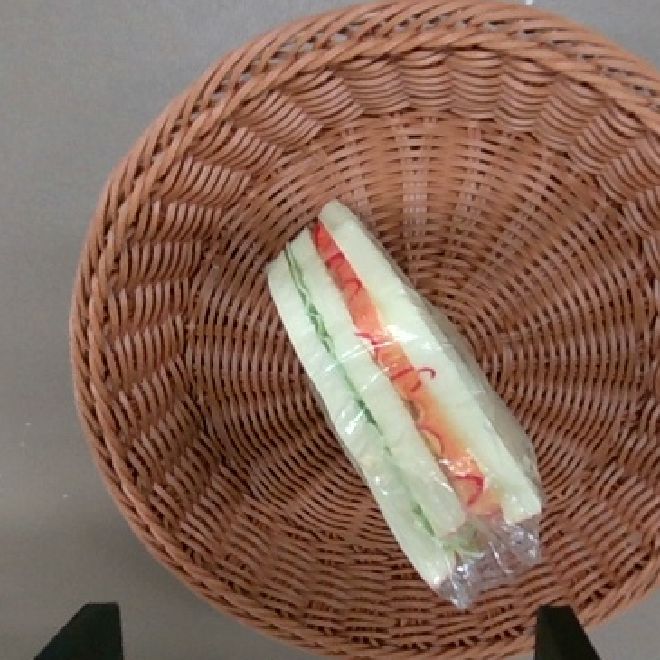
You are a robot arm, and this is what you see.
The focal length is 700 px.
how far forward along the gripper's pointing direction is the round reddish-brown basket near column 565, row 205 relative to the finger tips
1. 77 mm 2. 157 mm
2. 157 mm
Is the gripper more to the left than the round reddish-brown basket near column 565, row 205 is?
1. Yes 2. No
1. Yes
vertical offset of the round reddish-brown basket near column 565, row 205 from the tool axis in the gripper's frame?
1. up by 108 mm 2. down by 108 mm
1. up by 108 mm
